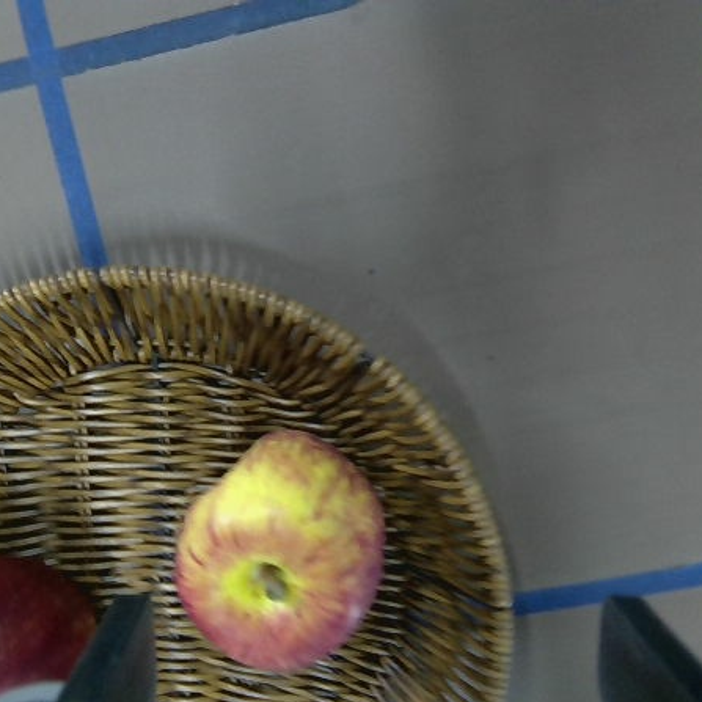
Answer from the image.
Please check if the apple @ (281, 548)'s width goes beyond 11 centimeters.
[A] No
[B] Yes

[A]

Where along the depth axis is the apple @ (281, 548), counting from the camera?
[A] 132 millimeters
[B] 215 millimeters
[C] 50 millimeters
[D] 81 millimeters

[B]

